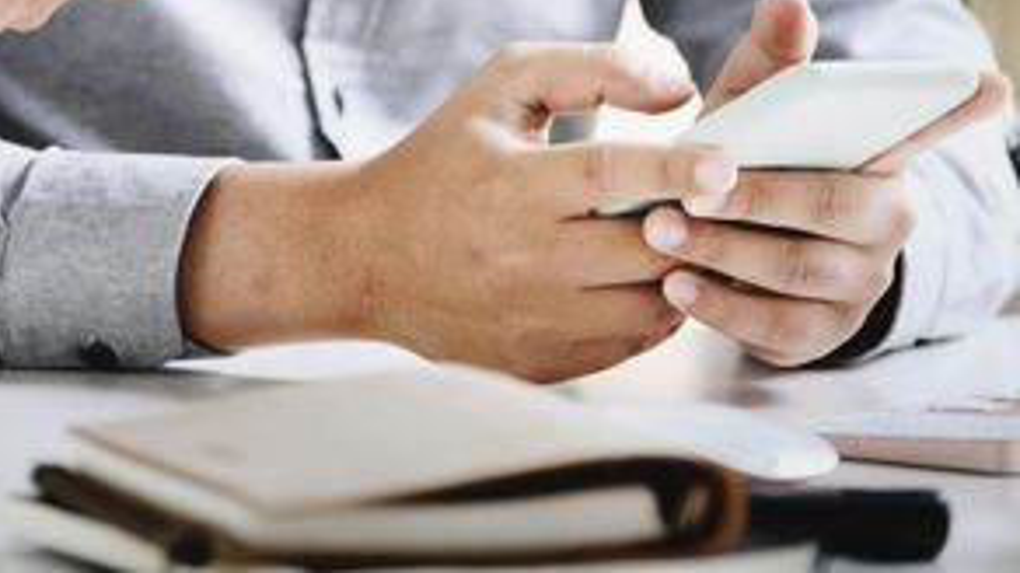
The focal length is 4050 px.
distance camera to the white smartphone - 1.2 meters
the shirt cuff depth estimate - 1.3 meters
